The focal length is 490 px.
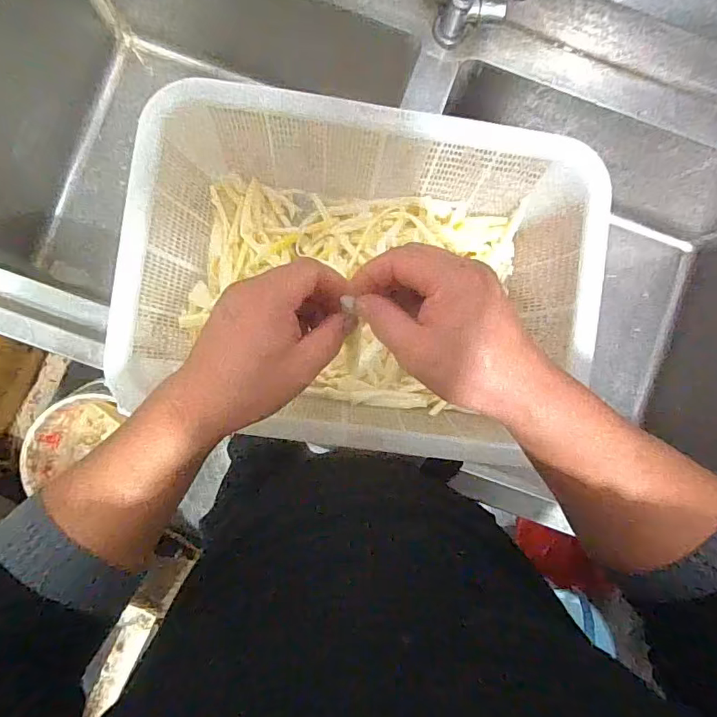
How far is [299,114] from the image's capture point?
17.72 inches

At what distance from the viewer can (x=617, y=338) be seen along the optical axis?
85.8cm

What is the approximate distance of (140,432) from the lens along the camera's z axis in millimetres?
308

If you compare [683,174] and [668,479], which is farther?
[683,174]

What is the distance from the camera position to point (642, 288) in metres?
0.847

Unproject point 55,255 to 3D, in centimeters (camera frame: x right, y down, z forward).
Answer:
(-50.5, -17.1, 81.7)

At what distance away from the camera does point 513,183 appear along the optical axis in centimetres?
50.5

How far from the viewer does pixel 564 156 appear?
456 mm

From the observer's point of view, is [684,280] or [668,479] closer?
[668,479]

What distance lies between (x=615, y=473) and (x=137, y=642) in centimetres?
32.6

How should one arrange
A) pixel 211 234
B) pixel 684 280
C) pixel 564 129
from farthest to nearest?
pixel 684 280, pixel 564 129, pixel 211 234

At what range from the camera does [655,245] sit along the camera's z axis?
0.835 meters

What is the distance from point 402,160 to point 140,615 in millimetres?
448

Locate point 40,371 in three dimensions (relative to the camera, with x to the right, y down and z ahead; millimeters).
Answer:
(-910, 38, 1401)

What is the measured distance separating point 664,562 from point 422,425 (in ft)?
0.743

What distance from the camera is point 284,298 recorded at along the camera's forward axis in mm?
305

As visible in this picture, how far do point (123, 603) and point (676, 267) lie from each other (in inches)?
36.26

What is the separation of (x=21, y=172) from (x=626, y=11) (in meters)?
0.822

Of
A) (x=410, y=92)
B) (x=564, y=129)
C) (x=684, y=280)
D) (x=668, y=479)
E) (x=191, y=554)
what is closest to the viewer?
(x=668, y=479)

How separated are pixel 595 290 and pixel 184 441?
1.215ft

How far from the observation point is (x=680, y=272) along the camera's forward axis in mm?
834

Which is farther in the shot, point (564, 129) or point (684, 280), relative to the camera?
point (684, 280)

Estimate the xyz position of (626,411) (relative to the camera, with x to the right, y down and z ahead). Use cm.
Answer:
(45.3, 9.0, 82.6)
